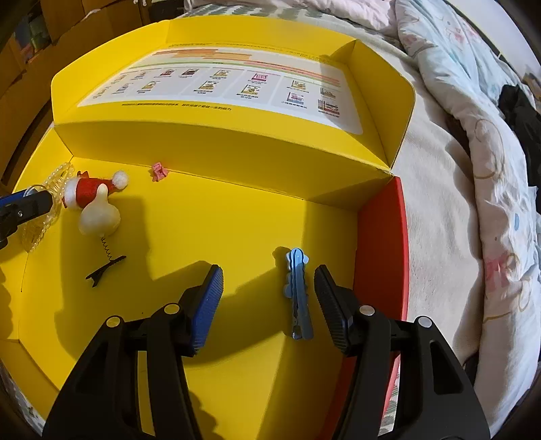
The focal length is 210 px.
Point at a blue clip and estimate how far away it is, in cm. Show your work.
Location: (298, 294)
Opposite edges: (284, 294), (307, 293)
Size in the image = sqrt((307 - 284)^2 + (294 - 293)^2) = 23 px
Real size: about 1.4 cm
Distance from the camera = focal length * real size / size in the image = 210 * 1.4 / 23 = 12.8 cm
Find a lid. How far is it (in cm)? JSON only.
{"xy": [219, 81], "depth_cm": 14.9}
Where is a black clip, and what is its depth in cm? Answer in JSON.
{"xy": [100, 272], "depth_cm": 11.4}
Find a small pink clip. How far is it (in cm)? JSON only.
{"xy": [158, 171], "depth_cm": 14.9}
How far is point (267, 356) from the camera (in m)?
0.108
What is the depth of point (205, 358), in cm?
10.4
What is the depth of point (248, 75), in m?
0.160
